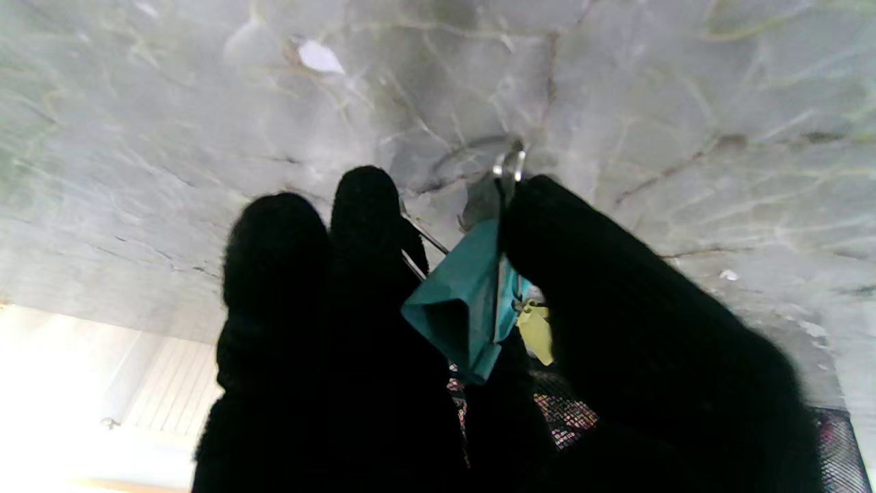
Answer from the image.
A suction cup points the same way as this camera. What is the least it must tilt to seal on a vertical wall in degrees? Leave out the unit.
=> 27
